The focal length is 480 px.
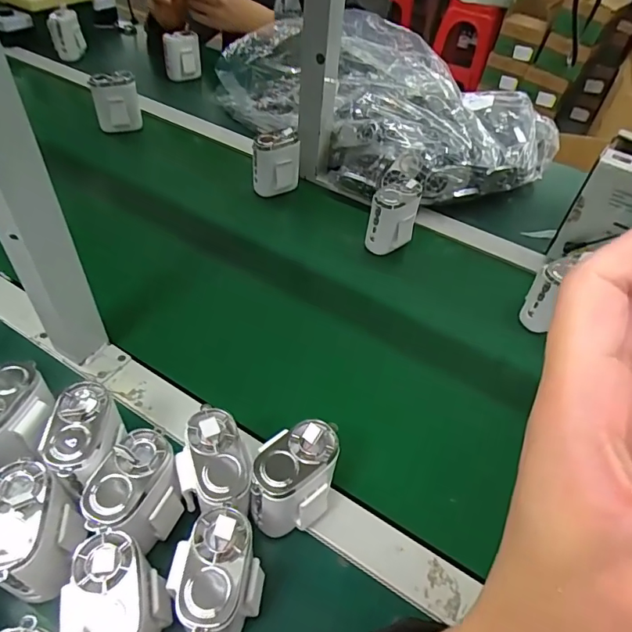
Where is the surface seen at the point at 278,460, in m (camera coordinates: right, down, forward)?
(-0.026, 0.102, 0.337)

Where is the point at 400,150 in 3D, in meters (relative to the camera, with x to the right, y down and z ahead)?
(0.117, -0.228, 0.657)

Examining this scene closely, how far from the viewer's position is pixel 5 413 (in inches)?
13.71

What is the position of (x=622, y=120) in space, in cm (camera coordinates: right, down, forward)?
(132.0, -84.4, 205.6)

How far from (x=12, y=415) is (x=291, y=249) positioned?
1.783 feet

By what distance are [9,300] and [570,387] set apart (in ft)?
1.845

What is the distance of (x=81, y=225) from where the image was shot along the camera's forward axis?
15.77 inches

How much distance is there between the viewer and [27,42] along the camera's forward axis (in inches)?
36.00

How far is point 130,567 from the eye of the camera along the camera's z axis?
280mm

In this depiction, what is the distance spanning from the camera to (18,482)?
314 millimetres

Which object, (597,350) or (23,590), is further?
(23,590)

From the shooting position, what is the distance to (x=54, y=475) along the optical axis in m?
0.323

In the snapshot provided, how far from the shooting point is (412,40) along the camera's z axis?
859mm

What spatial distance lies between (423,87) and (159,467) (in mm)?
677

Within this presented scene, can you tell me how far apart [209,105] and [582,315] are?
3.377 feet

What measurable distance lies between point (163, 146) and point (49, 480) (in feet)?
2.215

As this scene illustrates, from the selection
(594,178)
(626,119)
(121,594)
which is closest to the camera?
(121,594)

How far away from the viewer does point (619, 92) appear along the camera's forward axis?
2092 mm

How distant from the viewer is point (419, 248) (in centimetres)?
66.4

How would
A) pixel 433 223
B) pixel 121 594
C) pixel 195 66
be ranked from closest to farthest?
pixel 121 594, pixel 433 223, pixel 195 66

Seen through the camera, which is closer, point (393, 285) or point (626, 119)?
point (393, 285)

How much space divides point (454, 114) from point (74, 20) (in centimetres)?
76.1

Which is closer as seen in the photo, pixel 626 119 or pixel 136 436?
pixel 136 436
